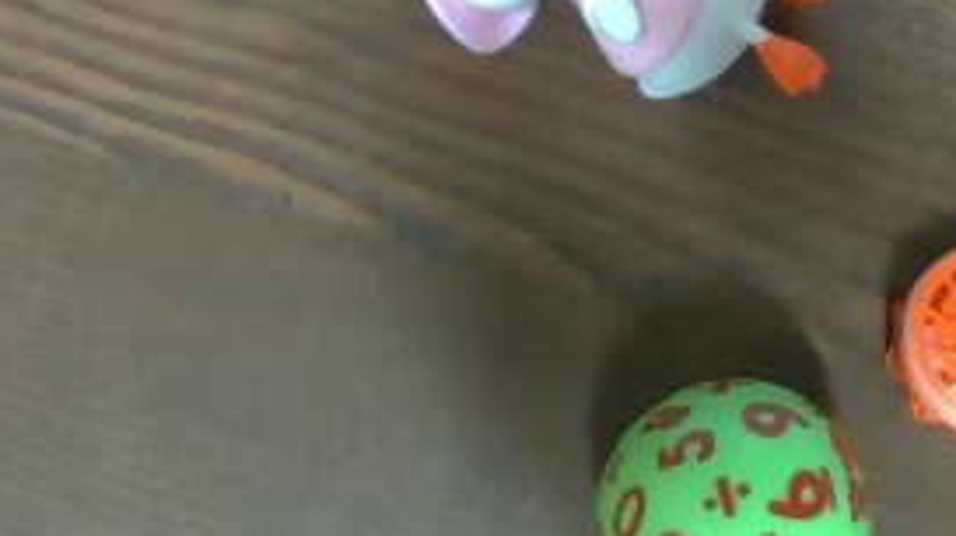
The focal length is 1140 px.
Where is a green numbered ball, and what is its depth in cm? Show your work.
Location: (730, 509)
Edges: (600, 518), (866, 518)
Size in the image = 866 - 600 = 266 px
Real size ≈ 6.0 cm
Distance = focal length × real size / size in the image = 1140 × 6.0 / 266 = 25.7 cm
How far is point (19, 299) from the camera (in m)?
0.302
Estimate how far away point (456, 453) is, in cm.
30.6
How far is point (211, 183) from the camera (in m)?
0.315
